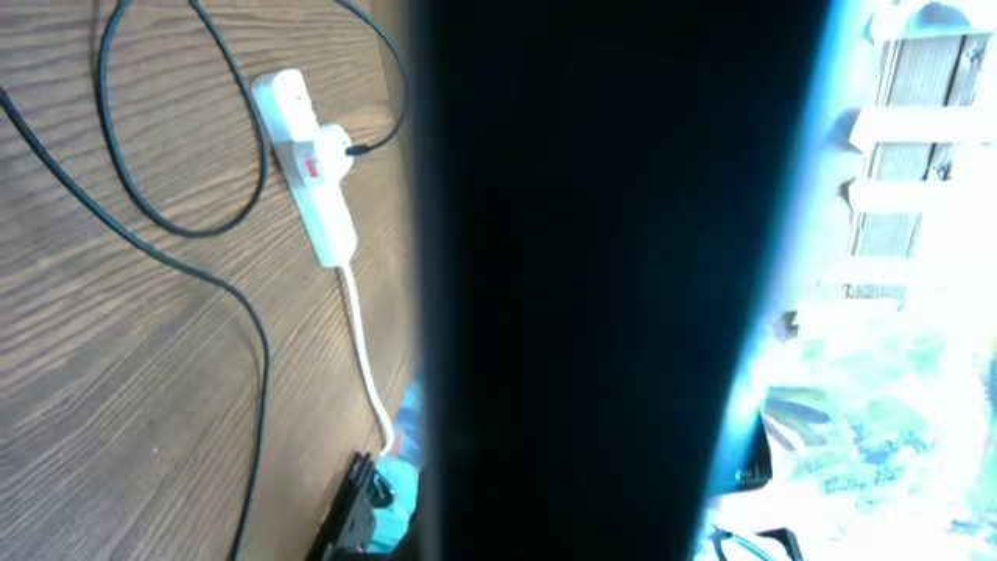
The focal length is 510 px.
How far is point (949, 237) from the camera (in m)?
0.82
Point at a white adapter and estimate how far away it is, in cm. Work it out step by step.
Pixel: (309, 145)
Edge pixels: (283, 70), (353, 252)
Size in the image = √((353 − 283)² + (252 − 70)²) = 195 px
Physical size ≈ 20.1 cm
Depth = focal length × physical size ÷ size in the image = 510 × 20.1 ÷ 195 = 52.6 cm
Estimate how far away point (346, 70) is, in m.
0.66
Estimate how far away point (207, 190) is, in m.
0.40
